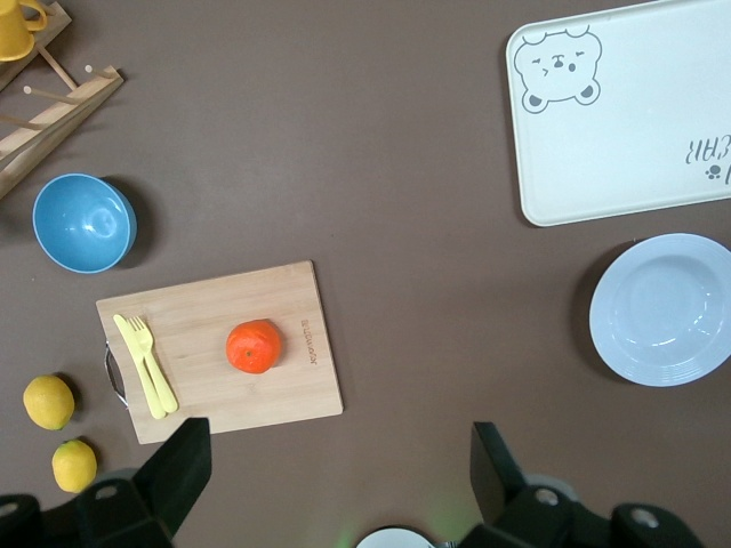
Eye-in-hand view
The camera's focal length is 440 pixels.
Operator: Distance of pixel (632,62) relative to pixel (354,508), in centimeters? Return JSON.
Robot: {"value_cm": 77.2}
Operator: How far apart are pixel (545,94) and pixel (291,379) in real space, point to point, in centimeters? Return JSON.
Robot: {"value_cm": 54.0}
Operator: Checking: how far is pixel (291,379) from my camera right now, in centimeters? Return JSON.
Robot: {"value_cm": 66.8}
